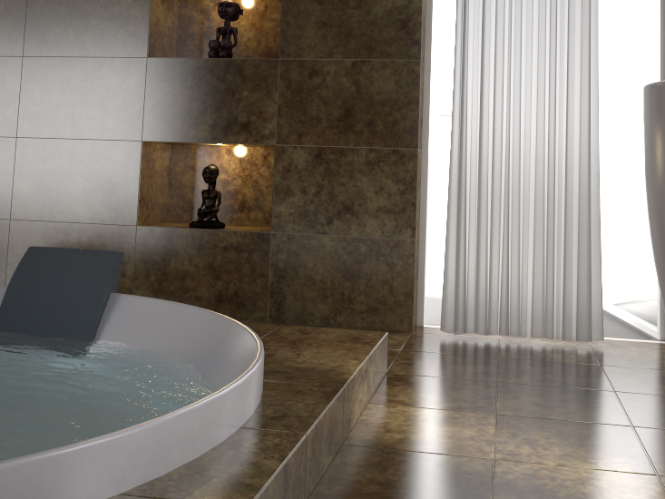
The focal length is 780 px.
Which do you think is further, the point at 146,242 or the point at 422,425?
the point at 146,242

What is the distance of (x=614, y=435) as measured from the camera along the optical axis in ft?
6.44

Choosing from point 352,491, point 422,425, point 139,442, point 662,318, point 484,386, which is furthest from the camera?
point 662,318

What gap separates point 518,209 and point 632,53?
1069 millimetres

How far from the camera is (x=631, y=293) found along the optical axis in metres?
3.50

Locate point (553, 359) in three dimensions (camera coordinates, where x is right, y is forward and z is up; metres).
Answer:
(0.75, 2.74, -0.37)

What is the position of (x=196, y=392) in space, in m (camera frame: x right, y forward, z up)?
(-0.31, 1.90, -0.32)

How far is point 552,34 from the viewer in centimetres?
289

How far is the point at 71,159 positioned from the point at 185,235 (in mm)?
617

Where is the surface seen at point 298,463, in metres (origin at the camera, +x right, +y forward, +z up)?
(-0.06, 1.46, -0.36)

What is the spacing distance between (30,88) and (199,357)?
1892 mm

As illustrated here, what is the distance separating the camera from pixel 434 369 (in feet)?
8.39

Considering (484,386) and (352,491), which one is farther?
(484,386)

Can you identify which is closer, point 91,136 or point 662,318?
point 662,318

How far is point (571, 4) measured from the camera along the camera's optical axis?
2864mm

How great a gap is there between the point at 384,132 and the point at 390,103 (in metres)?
0.12

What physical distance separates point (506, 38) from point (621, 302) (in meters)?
1.41

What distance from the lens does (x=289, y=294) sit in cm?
325

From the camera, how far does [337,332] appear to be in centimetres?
246

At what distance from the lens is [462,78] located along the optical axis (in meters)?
2.97

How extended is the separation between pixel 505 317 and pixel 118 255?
1418 millimetres

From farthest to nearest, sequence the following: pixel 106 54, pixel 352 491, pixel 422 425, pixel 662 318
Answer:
pixel 106 54, pixel 662 318, pixel 422 425, pixel 352 491

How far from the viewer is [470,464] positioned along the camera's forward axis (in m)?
1.75
